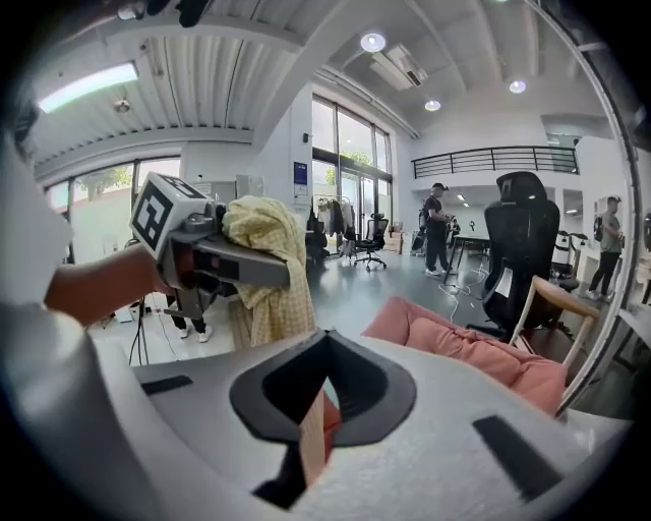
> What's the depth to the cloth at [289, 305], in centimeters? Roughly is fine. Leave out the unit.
15
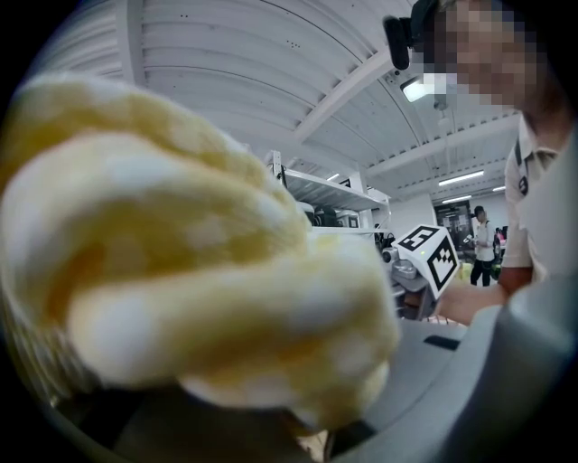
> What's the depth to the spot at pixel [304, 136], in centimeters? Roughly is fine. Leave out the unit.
164
